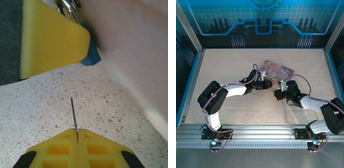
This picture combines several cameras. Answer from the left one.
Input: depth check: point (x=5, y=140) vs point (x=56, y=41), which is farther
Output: point (x=5, y=140)
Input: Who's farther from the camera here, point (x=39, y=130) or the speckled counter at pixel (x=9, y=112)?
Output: the speckled counter at pixel (x=9, y=112)
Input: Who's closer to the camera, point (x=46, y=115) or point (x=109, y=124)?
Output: point (x=109, y=124)
